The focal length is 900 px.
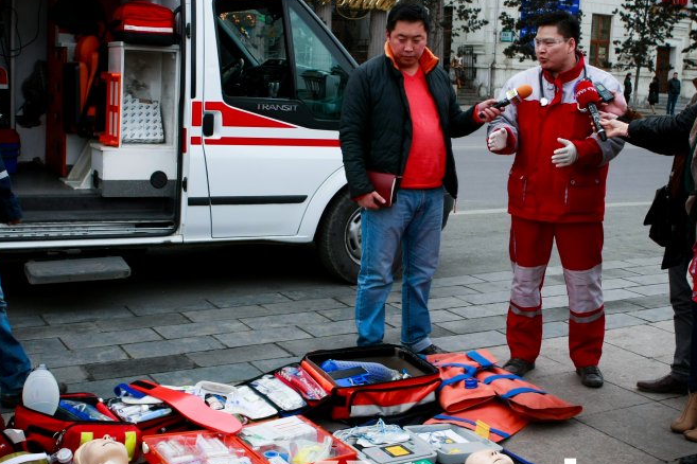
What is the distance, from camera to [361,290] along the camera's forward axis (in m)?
5.39

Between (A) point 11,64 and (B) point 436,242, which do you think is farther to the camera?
(A) point 11,64

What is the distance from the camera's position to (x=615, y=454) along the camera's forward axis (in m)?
4.25

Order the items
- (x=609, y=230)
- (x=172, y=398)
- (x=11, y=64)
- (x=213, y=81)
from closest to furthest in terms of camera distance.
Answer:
1. (x=172, y=398)
2. (x=213, y=81)
3. (x=11, y=64)
4. (x=609, y=230)

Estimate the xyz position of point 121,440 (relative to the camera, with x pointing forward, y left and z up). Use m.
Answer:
(3.69, 0.93, -0.86)

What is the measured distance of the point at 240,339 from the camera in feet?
19.1

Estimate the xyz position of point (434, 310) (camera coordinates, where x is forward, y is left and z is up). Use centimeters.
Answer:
(676, -64, -59)

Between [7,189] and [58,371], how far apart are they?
1.14 m

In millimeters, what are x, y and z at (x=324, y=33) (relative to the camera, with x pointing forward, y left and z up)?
(7065, 193, 1568)

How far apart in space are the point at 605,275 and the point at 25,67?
229 inches

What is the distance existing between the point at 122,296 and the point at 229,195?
1.13m

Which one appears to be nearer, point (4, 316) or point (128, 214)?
point (4, 316)

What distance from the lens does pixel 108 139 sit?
7.08 m

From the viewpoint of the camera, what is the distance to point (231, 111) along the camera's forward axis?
6654 millimetres

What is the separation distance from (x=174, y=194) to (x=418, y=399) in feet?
10.2

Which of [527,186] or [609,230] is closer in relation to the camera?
[527,186]

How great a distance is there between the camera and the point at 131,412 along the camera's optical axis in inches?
164

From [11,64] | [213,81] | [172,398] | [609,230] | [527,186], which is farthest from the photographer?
[609,230]

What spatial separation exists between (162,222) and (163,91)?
1137mm

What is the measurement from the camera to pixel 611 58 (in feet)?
144

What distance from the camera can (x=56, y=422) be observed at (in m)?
3.85

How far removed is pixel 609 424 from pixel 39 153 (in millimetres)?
6148

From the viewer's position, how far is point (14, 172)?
26.5 feet
